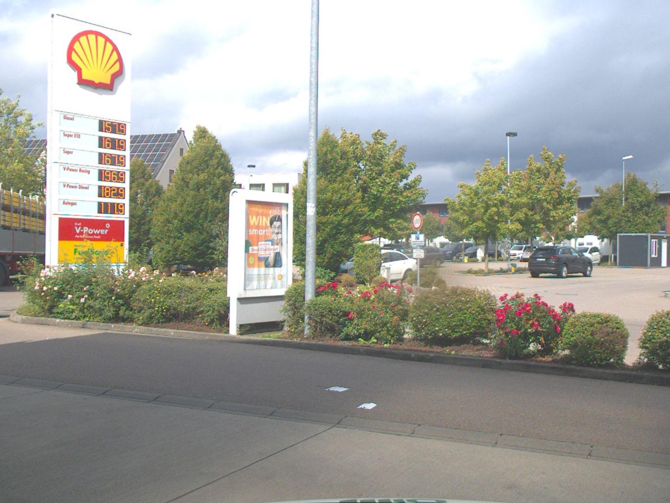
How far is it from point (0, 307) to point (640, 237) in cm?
4331

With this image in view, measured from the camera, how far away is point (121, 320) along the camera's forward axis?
14.6m

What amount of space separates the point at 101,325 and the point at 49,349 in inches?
111

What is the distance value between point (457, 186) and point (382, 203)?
1155 cm

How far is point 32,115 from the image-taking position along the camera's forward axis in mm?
61357

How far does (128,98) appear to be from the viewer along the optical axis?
59.5ft

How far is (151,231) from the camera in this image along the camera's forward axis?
38069 mm

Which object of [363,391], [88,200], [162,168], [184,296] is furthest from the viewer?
[162,168]

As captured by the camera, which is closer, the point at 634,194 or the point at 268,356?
the point at 268,356

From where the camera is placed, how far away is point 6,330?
13.9 meters

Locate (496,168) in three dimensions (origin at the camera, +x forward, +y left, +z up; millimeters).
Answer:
(38999, -9365, 4614)

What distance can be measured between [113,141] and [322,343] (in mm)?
9911

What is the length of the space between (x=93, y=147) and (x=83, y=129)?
0.48m

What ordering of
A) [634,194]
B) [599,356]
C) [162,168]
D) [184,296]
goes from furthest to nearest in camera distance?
[162,168]
[634,194]
[184,296]
[599,356]

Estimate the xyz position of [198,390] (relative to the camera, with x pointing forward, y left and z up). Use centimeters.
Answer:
(769, 153, -150)

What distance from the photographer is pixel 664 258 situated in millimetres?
50455

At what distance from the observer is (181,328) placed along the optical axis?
13.3 meters

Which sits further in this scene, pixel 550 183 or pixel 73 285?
pixel 550 183

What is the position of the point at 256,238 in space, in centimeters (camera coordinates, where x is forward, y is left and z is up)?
(1330, 154, 24)

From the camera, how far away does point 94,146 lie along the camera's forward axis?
1749 centimetres

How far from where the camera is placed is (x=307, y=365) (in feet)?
31.1

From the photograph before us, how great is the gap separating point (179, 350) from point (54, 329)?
449 cm

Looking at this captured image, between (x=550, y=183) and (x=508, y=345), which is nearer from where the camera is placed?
(x=508, y=345)
